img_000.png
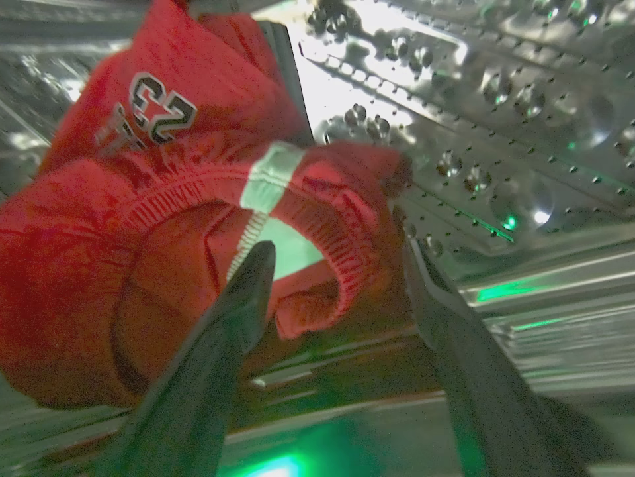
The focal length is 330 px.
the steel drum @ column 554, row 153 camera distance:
0.157 m.
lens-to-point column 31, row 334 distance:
0.175 m.
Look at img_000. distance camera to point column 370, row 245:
0.146 m.
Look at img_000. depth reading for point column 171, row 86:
0.206 m.
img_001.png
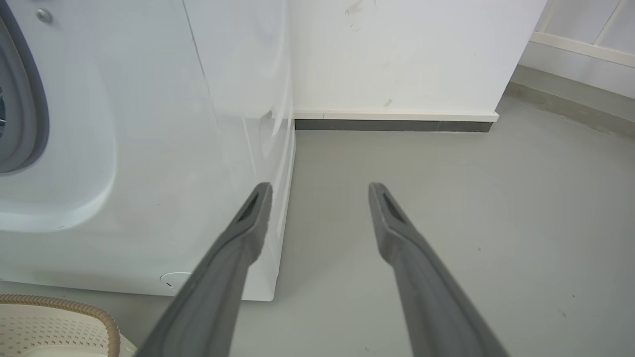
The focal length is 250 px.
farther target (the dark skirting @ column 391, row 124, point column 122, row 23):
The dark skirting @ column 391, row 124.
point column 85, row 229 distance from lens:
0.276 m.
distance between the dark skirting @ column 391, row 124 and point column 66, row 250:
0.838 m.
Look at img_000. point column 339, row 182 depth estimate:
0.146 m.
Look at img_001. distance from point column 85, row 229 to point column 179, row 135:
0.212 m.
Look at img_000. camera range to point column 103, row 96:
0.227 m.
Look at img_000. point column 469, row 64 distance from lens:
0.180 m.
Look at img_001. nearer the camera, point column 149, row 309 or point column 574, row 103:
Point column 149, row 309.
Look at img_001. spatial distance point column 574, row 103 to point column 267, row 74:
1.222 m.
